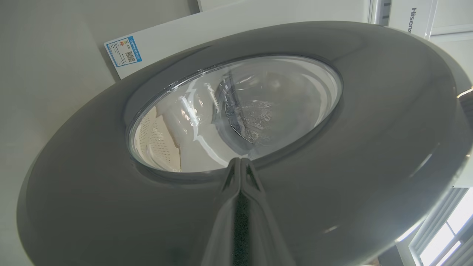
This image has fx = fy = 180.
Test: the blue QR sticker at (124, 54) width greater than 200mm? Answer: No.
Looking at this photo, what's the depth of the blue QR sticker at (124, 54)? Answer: ~20.1in.
